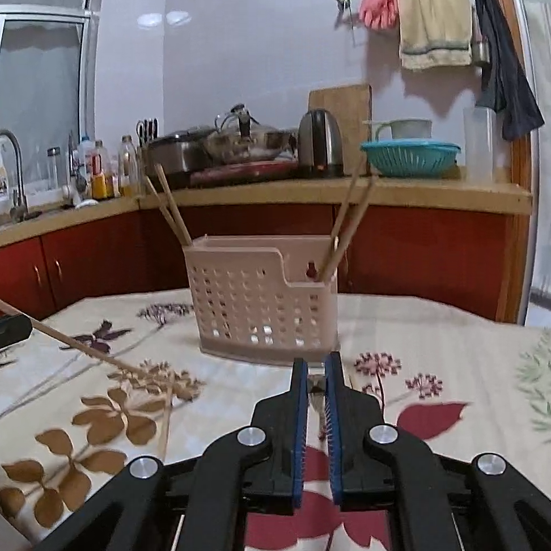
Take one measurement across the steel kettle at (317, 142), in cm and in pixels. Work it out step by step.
Real size ≈ 13.7 cm
Edge pixels: (298, 142), (342, 142)
Apparent size = 342 - 298 = 44 px
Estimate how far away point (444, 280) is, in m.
0.668
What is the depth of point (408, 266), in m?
0.696
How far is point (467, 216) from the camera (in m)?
0.601
